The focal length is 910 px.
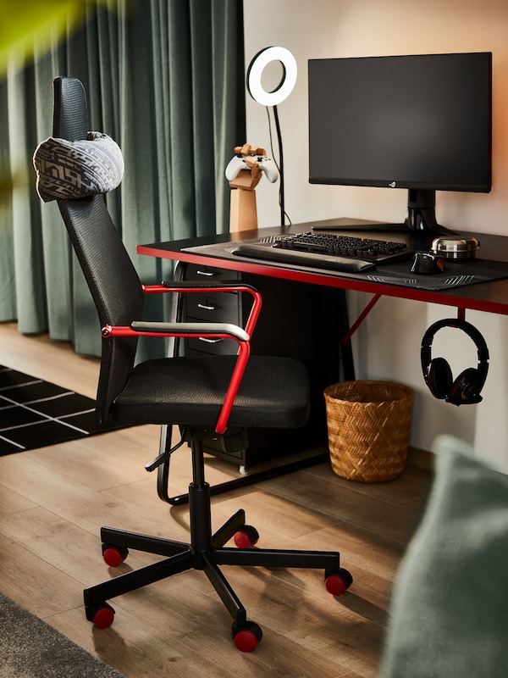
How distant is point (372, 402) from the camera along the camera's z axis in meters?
2.89

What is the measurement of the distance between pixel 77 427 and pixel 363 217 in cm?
127

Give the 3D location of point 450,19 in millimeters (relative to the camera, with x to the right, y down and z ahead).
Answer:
(564, -916, 2617)

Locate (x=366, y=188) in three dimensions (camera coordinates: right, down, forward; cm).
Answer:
(36, -49, 296)

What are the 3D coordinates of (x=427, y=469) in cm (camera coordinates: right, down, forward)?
(55, 41, 288)

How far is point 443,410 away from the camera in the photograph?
284cm

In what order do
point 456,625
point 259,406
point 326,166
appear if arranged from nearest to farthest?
point 456,625, point 259,406, point 326,166

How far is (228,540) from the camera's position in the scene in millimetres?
2238

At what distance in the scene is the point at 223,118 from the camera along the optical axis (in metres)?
3.32

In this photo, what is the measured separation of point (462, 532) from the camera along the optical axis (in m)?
0.34

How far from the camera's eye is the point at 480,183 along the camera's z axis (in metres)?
2.38

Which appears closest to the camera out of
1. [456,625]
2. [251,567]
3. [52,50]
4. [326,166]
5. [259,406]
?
[456,625]

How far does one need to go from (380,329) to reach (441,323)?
755 millimetres

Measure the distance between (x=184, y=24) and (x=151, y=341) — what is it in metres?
1.30

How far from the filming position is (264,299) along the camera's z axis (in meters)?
2.78

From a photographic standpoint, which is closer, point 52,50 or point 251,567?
point 251,567

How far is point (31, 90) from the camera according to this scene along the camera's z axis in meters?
4.56

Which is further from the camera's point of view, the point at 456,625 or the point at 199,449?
the point at 199,449

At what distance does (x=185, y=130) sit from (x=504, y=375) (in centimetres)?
161

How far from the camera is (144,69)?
12.4ft

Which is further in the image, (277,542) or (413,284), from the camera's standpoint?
(277,542)

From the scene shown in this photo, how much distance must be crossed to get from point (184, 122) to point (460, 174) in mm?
1421

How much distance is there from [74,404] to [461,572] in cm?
332
